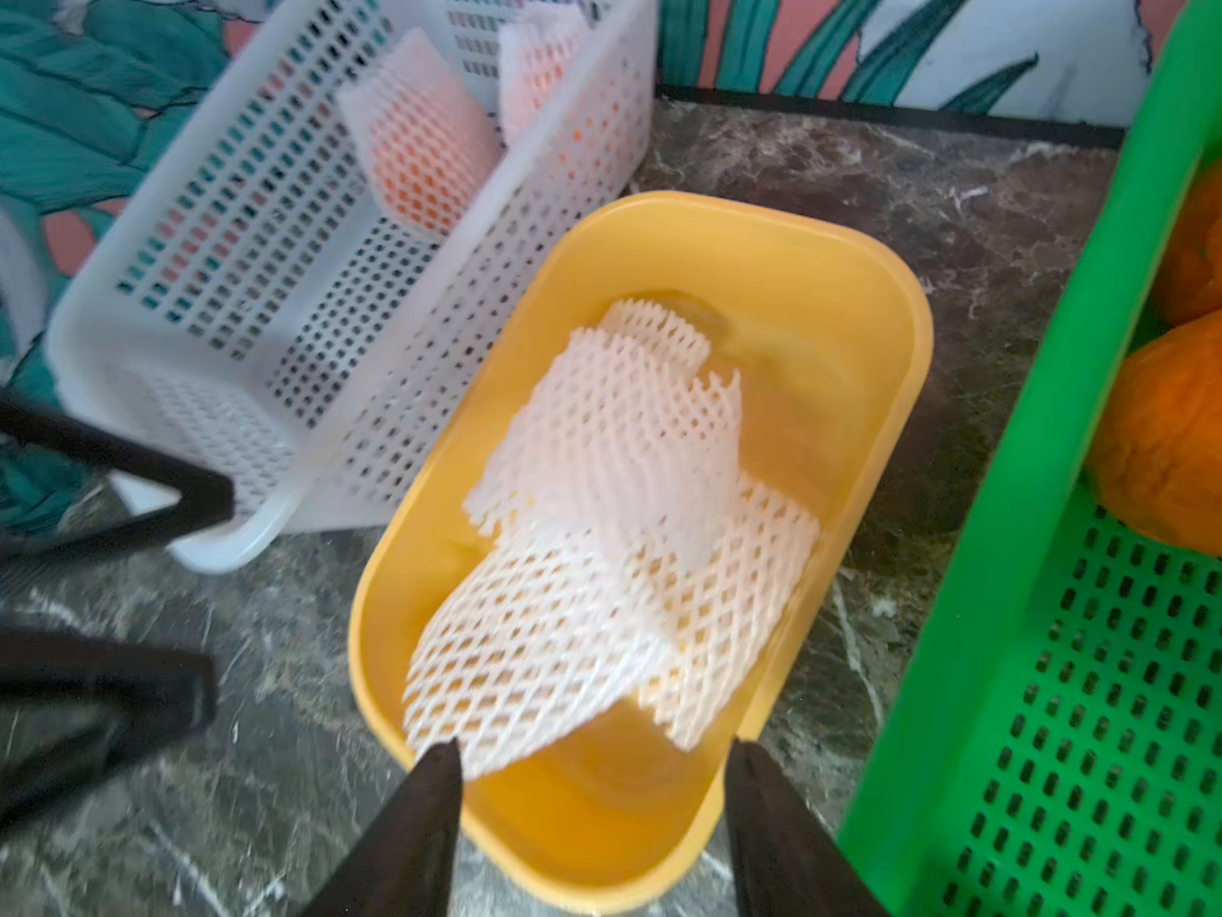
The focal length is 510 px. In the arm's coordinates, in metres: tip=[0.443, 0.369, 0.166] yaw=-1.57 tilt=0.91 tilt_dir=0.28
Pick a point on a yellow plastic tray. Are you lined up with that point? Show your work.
Yellow plastic tray: at (597, 819)
Spot straight below the gripper: (683, 739)
Gap right in the image ≈ -0.039 m
Gap up in the image ≈ -0.029 m
Image right, in the arm's axes = (cos(yaw), sin(yaw)) = (cos(-1.57), sin(-1.57)) = (0.001, -1.000)
Image up, in the arm's axes = (-sin(yaw), cos(yaw)) = (1.000, 0.001)
Move = gap right × image right + gap up × image up = -0.039 × (0.001, -1.000) + (-0.029) × (1.000, 0.001) = (-0.029, 0.039) m
Goal = tip + move = (0.443, 0.369) + (-0.029, 0.039) = (0.414, 0.408) m
Length of the move = √((-0.029)² + 0.039²) = 0.049 m
Lined up (within 0.02 m)? 0.049 ≥ 0.02, so no
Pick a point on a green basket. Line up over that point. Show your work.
Green basket: at (1101, 759)
Spot straight below the gripper: (683, 739)
Gap right in the image ≈ 0.133 m
Gap up in the image ≈ -0.004 m
Image right, in the arm's axes = (cos(yaw), sin(yaw)) = (cos(-1.57), sin(-1.57)) = (0.001, -1.000)
Image up, in the arm's axes = (-sin(yaw), cos(yaw)) = (1.000, 0.001)
Move = gap right × image right + gap up × image up = 0.133 × (0.001, -1.000) + (-0.004) × (1.000, 0.001) = (-0.004, -0.133) m
Goal = tip + move = (0.443, 0.369) + (-0.004, -0.133) = (0.439, 0.236) m
Length of the move = √((-0.004)² + (-0.133)²) = 0.133 m
Lined up before the move (within 0.02 m)? 0.133 ≥ 0.02, so no
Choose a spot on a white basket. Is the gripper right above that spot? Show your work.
White basket: at (266, 335)
Spot straight below the gripper: (683, 739)
Gap right in the image ≈ -0.283 m
Gap up in the image ≈ 0.232 m
Image right, in the arm's axes = (cos(yaw), sin(yaw)) = (cos(-1.57), sin(-1.57)) = (0.001, -1.000)
Image up, in the arm's axes = (-sin(yaw), cos(yaw)) = (1.000, 0.001)
Move = gap right × image right + gap up × image up = -0.283 × (0.001, -1.000) + 0.232 × (1.000, 0.001) = (0.232, 0.283) m
Goal = tip + move = (0.443, 0.369) + (0.232, 0.283) = (0.675, 0.652) m
Length of the move = √(0.232² + 0.283²) = 0.366 m
Lined up (within 0.02 m)? 0.366 ≥ 0.02, so no
